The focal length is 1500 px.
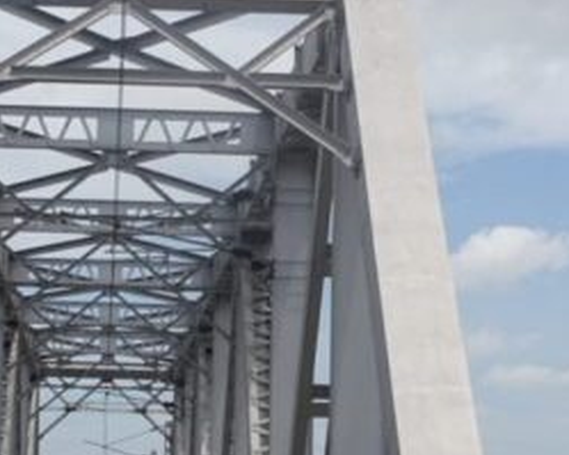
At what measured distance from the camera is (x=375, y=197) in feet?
36.4

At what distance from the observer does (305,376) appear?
1532 cm

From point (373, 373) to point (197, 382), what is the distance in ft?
76.6

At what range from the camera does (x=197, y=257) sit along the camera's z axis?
26.7 m

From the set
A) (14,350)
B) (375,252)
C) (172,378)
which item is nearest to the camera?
(375,252)

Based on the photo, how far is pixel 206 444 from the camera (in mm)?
33282

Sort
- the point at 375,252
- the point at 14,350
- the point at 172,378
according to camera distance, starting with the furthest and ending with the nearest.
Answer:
the point at 172,378
the point at 14,350
the point at 375,252

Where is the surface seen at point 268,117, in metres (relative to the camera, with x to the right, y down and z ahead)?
(-0.20, -1.33, 18.44)

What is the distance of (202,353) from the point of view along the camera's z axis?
3542cm

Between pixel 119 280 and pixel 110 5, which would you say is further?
pixel 119 280

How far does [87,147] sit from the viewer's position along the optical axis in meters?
18.1

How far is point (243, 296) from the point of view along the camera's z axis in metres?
23.0

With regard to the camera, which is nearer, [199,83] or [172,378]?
[199,83]

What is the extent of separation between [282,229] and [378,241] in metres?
8.37

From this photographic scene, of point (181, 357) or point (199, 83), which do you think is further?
point (181, 357)

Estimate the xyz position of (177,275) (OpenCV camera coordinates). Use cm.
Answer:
(-206, 92, 2878)

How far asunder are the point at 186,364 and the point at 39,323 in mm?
5094

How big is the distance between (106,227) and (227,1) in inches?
430

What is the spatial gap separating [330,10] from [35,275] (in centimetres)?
1705

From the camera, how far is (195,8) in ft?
46.2

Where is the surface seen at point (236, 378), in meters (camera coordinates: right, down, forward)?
(-0.74, 2.34, 23.18)

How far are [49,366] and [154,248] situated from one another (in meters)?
20.2

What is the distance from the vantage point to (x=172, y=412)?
48.3 meters
